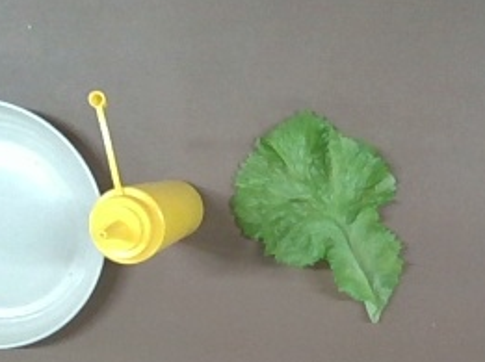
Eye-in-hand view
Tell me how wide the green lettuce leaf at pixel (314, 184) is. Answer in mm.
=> 140 mm
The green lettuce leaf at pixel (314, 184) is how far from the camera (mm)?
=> 559 mm
